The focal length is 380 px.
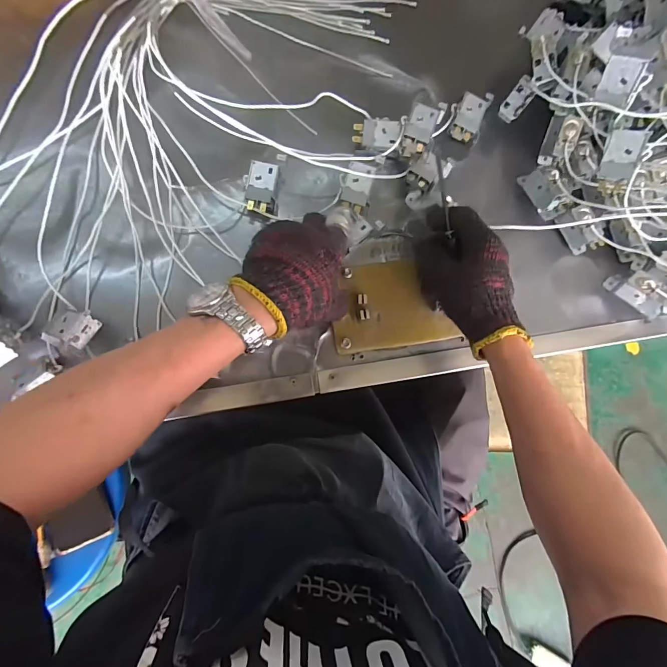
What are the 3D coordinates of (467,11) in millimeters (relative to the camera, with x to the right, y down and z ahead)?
(175, -422, 497)

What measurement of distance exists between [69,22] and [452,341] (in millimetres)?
549

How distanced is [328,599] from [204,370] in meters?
0.18

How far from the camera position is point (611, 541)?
28.1 cm

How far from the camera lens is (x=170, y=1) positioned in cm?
41.8

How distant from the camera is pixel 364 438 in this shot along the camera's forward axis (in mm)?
482

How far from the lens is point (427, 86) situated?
0.49 metres

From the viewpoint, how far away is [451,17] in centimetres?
49.9

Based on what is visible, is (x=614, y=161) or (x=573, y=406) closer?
(x=614, y=161)

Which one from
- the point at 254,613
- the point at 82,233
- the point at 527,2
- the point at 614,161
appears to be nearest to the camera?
the point at 254,613

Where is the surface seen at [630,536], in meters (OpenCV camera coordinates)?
(0.218, 0.149, 0.279)

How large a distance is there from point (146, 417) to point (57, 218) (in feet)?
0.96

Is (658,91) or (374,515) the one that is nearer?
(374,515)

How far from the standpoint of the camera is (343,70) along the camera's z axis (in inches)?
18.78

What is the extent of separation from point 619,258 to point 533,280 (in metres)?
0.11

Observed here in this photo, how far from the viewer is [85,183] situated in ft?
1.38

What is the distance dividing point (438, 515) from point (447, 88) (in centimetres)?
54.1

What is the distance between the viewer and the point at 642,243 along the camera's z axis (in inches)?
17.49

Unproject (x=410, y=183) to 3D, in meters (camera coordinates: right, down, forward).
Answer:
(0.088, -0.172, 0.434)

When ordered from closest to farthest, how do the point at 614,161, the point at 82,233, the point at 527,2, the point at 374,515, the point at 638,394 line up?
the point at 374,515, the point at 614,161, the point at 82,233, the point at 527,2, the point at 638,394

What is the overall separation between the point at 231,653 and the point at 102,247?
0.40 metres

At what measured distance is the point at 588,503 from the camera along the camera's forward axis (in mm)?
296
